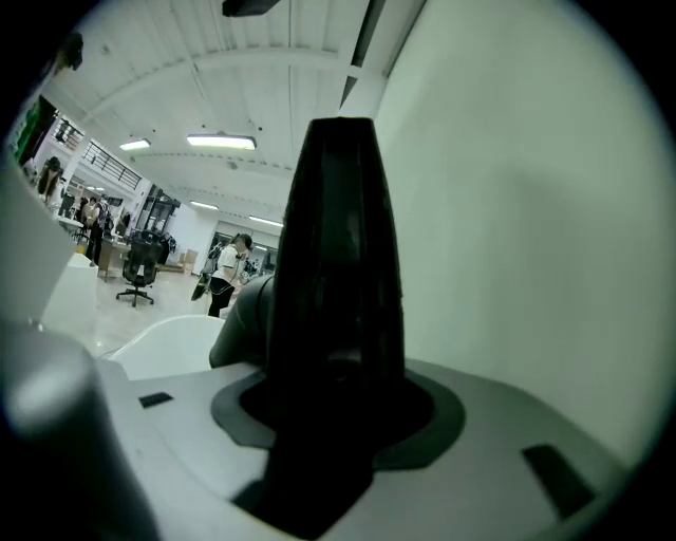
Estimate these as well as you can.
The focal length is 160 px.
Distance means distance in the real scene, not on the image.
The point at (210, 212) and the point at (202, 186): distance? No need to be exact. Tell me briefly.
Answer:
Around 5 feet.
camera to the point at (202, 186) distance pls
No need to be exact. Tell me briefly.
Answer:
The point at (202, 186) sits about 12 feet away.
Based on this photo, what's the distance between the point at (287, 130) and the point at (250, 194)? No need to be exact. Tell me briefly.
Answer:
About 10 feet apart.
So how far away from us is the point at (210, 212) in this picture? No need to be exact. Tell me briefly.
Answer:
17 feet, roughly.
How far does the camera sit from the point at (233, 163)? No need to be exact. Tell me briefly.
Answer:
About 7 feet from the camera.
Depth to the point at (287, 130), please. No need to be exact. Tell me briefly.
Answer:
I'd say 6 feet.
